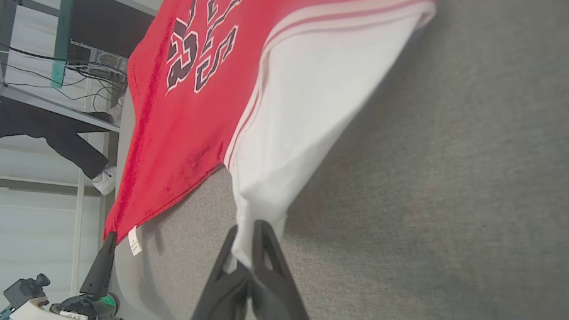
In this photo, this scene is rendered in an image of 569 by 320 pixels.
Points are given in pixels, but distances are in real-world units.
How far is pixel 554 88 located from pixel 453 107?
2.7 cm

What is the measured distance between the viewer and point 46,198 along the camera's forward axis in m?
1.60

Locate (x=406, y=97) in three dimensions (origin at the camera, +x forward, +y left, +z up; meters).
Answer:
(0.130, -0.047, 0.024)

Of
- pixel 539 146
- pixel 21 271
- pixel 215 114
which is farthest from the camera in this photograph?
pixel 21 271

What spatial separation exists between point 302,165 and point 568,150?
8.2 cm

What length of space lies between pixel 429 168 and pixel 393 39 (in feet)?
0.17

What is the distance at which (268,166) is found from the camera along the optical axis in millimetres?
134

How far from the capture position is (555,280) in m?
0.09

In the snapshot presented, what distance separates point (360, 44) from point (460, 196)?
6.9 centimetres

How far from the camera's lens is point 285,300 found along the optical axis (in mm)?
68

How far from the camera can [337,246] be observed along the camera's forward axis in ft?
0.49

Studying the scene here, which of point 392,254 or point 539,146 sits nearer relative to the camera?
point 539,146

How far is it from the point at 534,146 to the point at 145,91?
383 mm

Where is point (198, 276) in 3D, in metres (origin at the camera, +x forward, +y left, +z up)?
(0.257, 0.073, -0.101)

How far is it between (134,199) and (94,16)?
3.633 ft

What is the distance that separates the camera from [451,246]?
0.11m

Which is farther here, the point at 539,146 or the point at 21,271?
the point at 21,271

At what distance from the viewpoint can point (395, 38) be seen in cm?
12.8

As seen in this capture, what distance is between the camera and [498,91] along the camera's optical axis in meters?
0.11

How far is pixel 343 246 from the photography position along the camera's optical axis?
0.15m

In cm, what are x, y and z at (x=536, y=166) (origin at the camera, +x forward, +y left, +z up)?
(9.9, -7.4, -0.2)

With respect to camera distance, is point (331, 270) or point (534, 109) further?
point (331, 270)

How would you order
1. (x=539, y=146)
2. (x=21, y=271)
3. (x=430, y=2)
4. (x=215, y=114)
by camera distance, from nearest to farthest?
(x=539, y=146), (x=430, y=2), (x=215, y=114), (x=21, y=271)
